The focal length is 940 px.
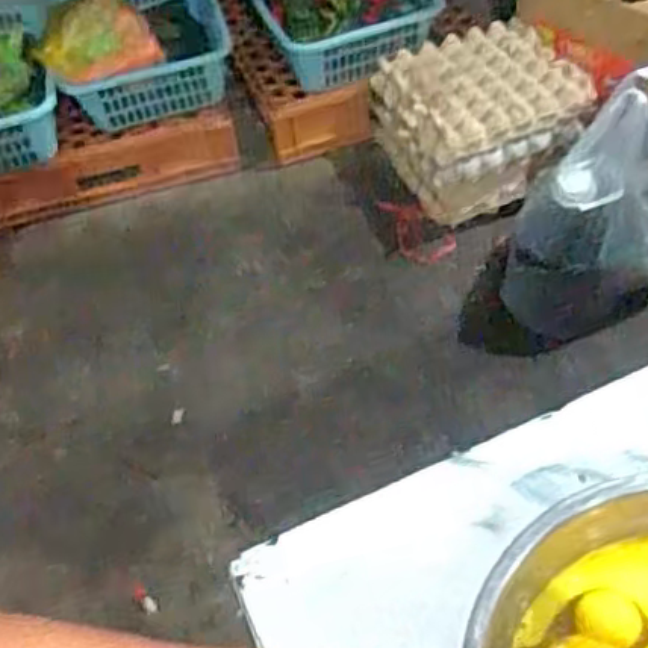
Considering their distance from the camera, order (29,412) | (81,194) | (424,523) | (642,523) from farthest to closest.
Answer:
1. (81,194)
2. (29,412)
3. (424,523)
4. (642,523)

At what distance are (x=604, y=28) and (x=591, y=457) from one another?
1.324 meters

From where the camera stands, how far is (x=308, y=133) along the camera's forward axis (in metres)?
1.791

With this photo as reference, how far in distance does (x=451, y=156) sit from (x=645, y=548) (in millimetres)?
1153

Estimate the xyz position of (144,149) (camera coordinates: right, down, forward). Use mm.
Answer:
(-325, -318, 1712)

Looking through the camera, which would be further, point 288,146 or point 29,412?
point 288,146

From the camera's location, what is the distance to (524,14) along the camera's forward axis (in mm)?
1751

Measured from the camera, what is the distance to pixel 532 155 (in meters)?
1.582

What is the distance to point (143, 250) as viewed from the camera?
5.740ft

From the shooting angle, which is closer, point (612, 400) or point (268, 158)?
point (612, 400)

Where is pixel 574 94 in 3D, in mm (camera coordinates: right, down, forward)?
(426, -390, 1577)

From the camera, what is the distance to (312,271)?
1.717m

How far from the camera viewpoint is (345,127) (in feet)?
5.865

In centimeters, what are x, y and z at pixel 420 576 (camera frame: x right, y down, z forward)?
(5.8, 15.1, 56.6)

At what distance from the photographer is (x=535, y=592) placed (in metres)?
0.505

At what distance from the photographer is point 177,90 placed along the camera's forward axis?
166.5 cm

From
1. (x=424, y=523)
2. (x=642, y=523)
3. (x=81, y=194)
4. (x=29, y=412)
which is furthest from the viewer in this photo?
(x=81, y=194)

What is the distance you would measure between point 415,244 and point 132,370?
1.762 ft

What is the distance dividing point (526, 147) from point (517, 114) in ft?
0.190

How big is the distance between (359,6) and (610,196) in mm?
632

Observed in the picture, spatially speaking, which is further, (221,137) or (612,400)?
(221,137)

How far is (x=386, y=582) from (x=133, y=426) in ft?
3.449

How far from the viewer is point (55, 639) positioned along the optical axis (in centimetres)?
33.3
